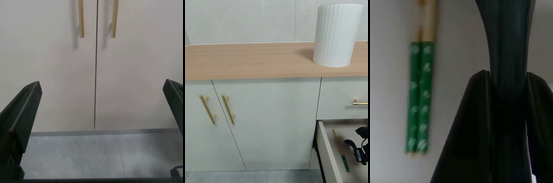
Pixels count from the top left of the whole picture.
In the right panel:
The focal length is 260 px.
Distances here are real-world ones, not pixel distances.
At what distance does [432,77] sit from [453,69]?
0.015m

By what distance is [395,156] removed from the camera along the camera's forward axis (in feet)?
0.635

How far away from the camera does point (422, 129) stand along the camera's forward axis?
6.89 inches

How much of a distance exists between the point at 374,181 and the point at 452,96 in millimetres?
92

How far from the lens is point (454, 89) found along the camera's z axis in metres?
0.176

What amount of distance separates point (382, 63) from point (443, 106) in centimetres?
5.0

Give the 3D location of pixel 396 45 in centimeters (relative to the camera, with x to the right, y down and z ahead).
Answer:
(-4.2, -3.0, 17.2)

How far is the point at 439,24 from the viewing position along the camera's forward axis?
6.54 inches

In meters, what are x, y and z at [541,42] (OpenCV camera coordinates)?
(0.053, -0.033, 0.163)

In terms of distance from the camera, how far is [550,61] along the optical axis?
166 mm

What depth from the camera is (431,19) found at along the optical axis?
16.3 cm

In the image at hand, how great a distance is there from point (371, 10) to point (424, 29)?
36mm

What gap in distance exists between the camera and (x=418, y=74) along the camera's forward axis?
0.567 feet

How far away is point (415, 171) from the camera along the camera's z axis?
0.640 ft
